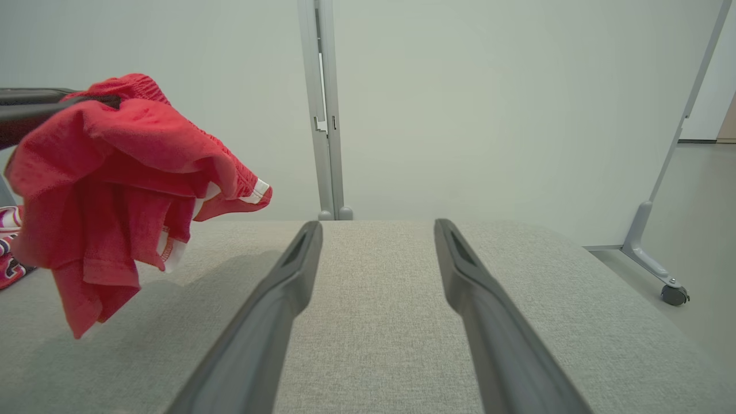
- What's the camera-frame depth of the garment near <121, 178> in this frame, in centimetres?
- 18 centimetres
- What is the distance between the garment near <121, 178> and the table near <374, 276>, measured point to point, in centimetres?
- 25 centimetres
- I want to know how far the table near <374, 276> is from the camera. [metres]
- 0.34 metres
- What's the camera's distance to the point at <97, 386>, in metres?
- 0.22 metres
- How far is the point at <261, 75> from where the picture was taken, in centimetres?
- 66 centimetres
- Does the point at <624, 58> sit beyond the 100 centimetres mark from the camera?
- no
